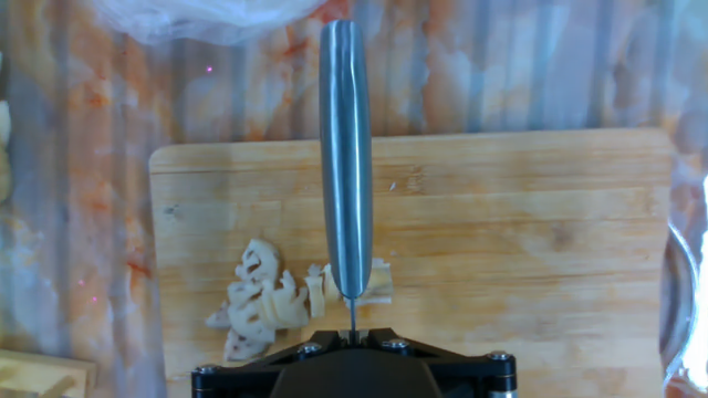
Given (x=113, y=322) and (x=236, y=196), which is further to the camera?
(x=113, y=322)

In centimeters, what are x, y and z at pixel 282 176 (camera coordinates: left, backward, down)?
(5.0, -32.6, -1.9)

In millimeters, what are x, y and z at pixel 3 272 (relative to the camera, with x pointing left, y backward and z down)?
(251, -353, 47)

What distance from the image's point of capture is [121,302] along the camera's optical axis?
0.35 meters

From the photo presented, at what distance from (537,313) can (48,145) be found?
1.150ft

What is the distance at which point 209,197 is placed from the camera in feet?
1.08

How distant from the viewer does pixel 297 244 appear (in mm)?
331

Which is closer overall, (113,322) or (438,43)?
(438,43)

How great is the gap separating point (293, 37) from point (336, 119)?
0.20 meters

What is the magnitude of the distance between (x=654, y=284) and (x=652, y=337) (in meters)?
0.04

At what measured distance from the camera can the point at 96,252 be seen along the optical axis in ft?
1.15

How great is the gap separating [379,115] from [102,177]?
0.20 metres

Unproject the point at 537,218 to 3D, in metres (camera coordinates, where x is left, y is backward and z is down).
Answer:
(-0.117, -0.327, 0.008)

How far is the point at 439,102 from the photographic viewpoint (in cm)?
33.6

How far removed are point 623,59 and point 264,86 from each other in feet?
0.78

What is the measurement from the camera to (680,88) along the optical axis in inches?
13.09

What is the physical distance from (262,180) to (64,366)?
19.1 centimetres

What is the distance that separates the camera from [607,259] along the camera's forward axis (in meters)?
0.33

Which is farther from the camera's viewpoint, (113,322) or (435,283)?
(113,322)

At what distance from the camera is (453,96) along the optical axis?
0.34m

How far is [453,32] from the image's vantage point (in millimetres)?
332
